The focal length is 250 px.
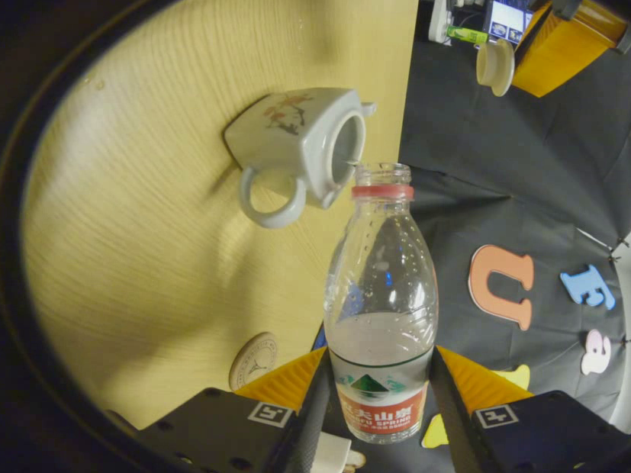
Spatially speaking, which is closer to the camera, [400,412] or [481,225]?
[400,412]

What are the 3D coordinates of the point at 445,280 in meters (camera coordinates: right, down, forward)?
(0.401, 0.158, 0.669)

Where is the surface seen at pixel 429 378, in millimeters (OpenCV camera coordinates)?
(60, 95, 107)

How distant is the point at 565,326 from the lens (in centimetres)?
47.9

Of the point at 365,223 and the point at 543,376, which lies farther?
the point at 543,376

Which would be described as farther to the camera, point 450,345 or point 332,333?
point 450,345

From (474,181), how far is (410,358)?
1151 millimetres

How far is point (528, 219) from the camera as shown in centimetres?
79.5

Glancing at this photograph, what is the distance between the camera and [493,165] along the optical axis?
81.8cm

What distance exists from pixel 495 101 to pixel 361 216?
39.96 inches

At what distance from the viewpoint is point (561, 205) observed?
0.721 m

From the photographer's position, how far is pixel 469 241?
74.8 cm

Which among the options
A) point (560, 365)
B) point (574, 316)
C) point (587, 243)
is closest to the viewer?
point (560, 365)

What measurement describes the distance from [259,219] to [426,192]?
39.16 inches

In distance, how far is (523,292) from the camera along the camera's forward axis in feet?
1.975

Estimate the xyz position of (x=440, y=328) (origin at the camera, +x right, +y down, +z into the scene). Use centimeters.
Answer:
(34.0, 30.2, 57.9)

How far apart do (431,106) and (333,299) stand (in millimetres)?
1012

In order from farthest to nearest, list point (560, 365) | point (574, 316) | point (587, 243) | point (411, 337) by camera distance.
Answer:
point (587, 243)
point (574, 316)
point (560, 365)
point (411, 337)

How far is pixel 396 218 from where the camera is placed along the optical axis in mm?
103

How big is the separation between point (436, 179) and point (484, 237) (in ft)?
1.276

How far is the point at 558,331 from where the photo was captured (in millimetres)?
476

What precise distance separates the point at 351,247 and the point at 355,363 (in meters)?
0.063

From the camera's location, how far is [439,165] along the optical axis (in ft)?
3.184
